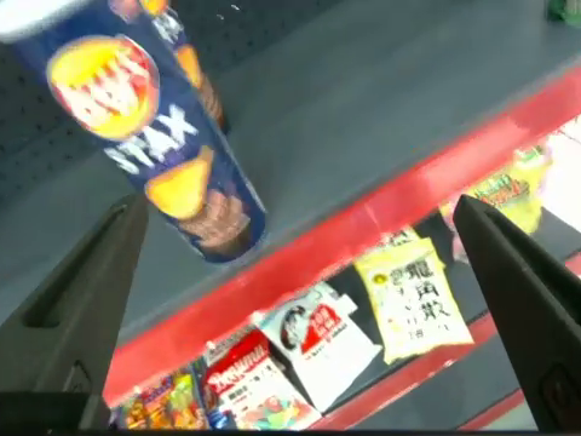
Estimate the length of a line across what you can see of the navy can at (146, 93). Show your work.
Real size ≈ 6.0 cm
Edge pixels: (97, 142), (177, 63)
Apparent size = sqrt((177 - 97)^2 + (142 - 63)^2) = 112 px
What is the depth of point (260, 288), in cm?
30.4
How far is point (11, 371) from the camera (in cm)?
6.8
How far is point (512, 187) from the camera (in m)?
0.57
